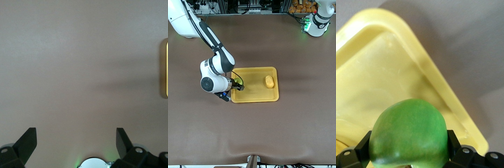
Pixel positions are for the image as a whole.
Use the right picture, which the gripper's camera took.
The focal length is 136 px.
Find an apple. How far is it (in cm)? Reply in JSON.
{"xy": [409, 134], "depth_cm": 11.3}
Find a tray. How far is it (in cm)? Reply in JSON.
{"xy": [454, 104], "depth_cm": 15.7}
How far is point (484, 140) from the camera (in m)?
0.19
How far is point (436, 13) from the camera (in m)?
0.14
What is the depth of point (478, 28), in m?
0.14
